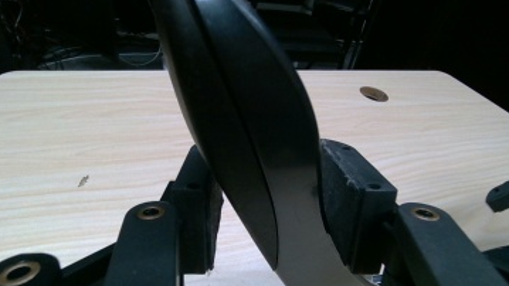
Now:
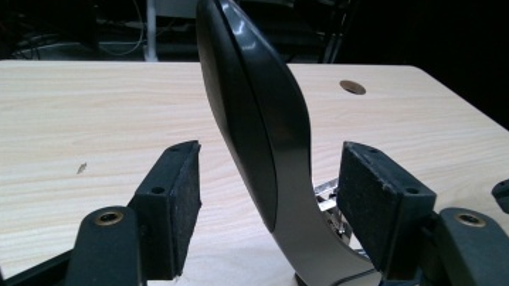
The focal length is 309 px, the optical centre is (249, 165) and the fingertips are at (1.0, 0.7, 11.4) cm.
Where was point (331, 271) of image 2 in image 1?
out of view
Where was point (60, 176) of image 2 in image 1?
[60, 189]
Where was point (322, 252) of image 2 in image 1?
out of view
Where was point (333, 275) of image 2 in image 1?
out of view
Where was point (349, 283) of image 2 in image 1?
out of view
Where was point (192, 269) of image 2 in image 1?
out of view
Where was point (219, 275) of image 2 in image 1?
out of view
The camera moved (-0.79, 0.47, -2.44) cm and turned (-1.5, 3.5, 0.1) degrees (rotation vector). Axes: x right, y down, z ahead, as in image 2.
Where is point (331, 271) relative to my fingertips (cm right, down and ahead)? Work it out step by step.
Same point in image 1: out of view, so can't triangulate
Depth ≈ 17.2 cm
Right of the camera = (x - centre x) × depth / focal length = (331 - 249) × 17.2 / 309 = 4.6 cm
Down from the camera = (y - centre y) × depth / focal length = (271 - 165) × 17.2 / 309 = 5.9 cm
Offset = (right, down, depth) - fingertips = (4.6, 5.9, 17.2) - (1.0, 0.7, 11.4) = (3.6, 5.2, 5.8) cm
Would the fingertips close on that exact spot? no
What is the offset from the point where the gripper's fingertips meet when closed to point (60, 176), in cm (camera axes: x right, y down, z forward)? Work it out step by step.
Same point in image 1: (60, 189)
Lens distortion: small
With the camera's turn undone = (60, 189) rotated by (1.5, -3.5, -0.1) degrees = (33, 182)
Parallax in x = 33 - 60 = -27 px
Pixels from centre = 33 - 249 = -216 px
Depth = (focal length × move right - pixels from centre × move ahead) / parallax = (309 × (-0.79) - (-216) × (-2.44)) / (-27) = (-244.11 - 527.04) / (-27) = -771.15 / (-27) = 28.6 cm
Right of the camera ≈ -17.7 cm
Down from the camera ≈ 1.0 cm
Offset = (right, down, depth) - fingertips = (-17.7, 1.0, 28.6) - (1.0, 0.7, 11.4) = (-18.7, 0.3, 17.2) cm
Would the fingertips close on that exact spot? no
